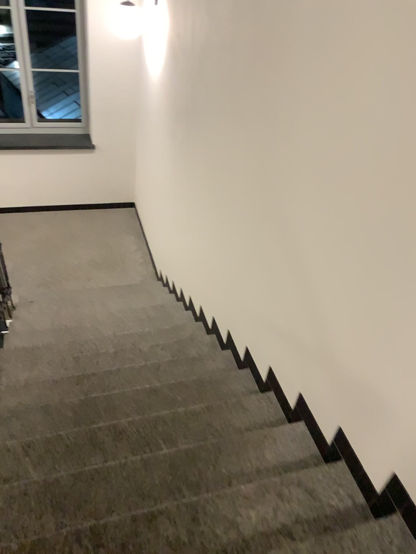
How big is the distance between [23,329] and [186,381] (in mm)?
1770

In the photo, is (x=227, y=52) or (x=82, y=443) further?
(x=227, y=52)

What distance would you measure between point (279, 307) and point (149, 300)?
2.30m

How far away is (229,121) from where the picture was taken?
2.88 meters

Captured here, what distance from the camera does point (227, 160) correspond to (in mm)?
2979

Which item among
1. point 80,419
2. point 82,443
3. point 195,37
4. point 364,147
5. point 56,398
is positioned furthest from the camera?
point 195,37

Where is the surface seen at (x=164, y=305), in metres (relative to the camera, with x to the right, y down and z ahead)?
(-0.41, 0.33, 4.44)

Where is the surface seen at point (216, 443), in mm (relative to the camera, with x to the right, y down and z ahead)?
(45, 817, 2178)

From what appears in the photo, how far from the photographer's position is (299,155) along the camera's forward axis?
2.10m

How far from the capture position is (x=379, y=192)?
1.59 metres

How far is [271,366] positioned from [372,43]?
65.9 inches

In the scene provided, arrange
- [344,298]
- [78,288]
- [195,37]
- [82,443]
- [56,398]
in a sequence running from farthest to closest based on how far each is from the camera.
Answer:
[78,288] > [195,37] > [56,398] > [82,443] > [344,298]

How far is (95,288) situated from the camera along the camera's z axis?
4.93 m

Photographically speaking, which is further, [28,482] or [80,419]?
[80,419]

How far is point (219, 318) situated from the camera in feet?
11.3

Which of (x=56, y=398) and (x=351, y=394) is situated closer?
(x=351, y=394)

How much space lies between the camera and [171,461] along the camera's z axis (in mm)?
2053

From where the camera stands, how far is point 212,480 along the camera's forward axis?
6.35ft

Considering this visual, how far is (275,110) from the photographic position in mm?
2264

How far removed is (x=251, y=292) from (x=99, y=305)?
2093 mm

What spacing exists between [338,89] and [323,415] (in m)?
1.40

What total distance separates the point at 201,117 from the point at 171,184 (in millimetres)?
1164

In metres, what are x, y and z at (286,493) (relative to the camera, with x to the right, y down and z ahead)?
(0.31, 0.87, 1.80)
